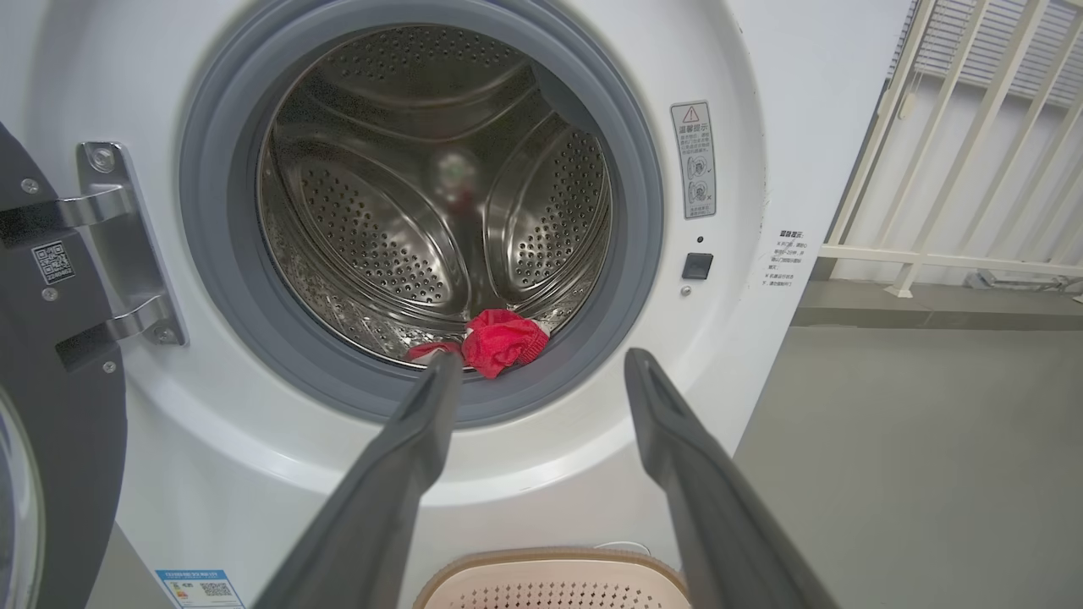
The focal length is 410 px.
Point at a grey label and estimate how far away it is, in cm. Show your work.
Position in the image: (689, 115)
Opposite edges: (688, 103), (703, 215)
Apparent size = √((703 − 688)² + (215 − 103)²) = 113 px
Physical size ≈ 8.2 cm
Depth = focal length × physical size / apparent size = 410 × 8.2 / 113 = 29.8 cm
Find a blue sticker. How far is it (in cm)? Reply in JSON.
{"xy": [200, 589], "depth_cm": 41.6}
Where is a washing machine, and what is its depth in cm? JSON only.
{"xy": [314, 174], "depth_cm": 59.9}
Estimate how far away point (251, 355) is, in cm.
32.0
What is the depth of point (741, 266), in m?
0.336
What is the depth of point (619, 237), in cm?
33.2
